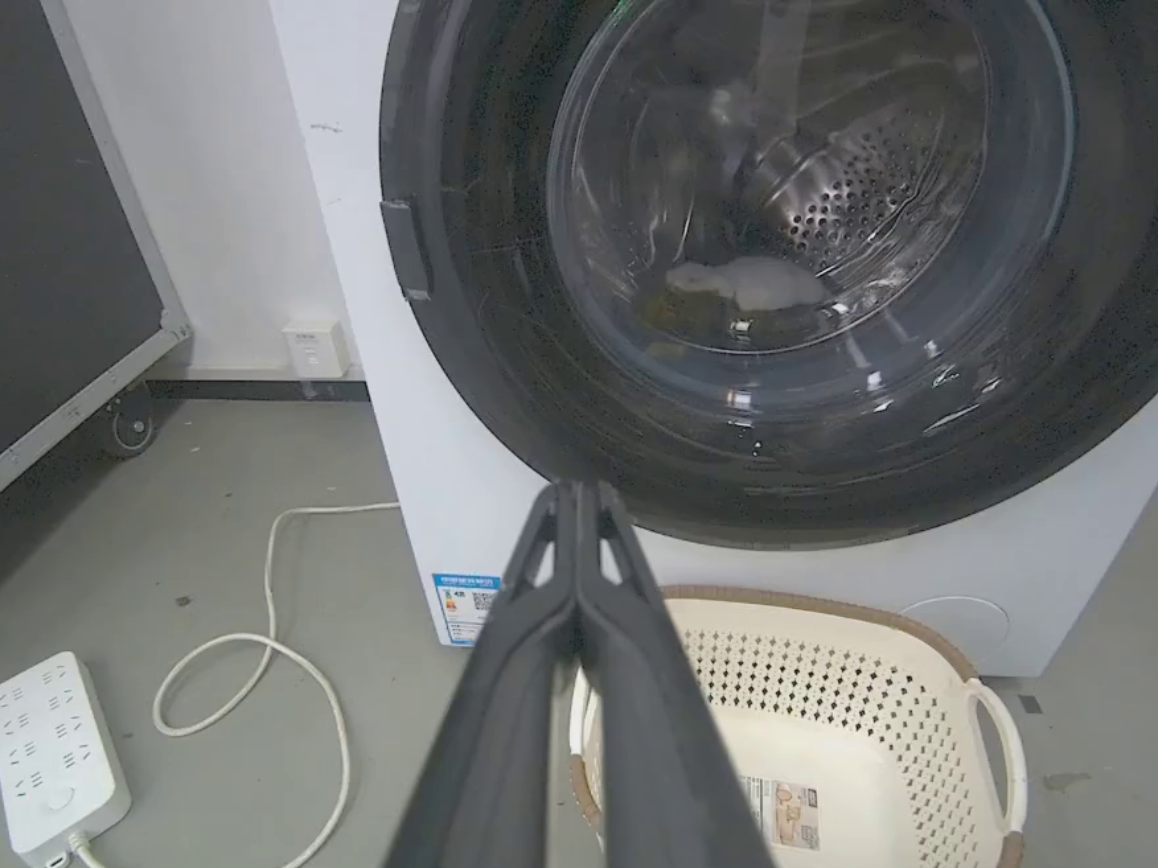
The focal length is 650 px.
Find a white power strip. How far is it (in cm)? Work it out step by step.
Pixel: (58, 768)
Endpoints: (0, 783), (111, 744)
Size in the image = sqrt((111 - 0)^2 + (783 - 744)^2) = 118 px
True size ≈ 11.0 cm
Distance from the camera = focal length * true size / size in the image = 650 * 11.0 / 118 = 60.6 cm
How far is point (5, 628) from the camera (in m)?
0.81
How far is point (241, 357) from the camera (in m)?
1.20
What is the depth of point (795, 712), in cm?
62.8
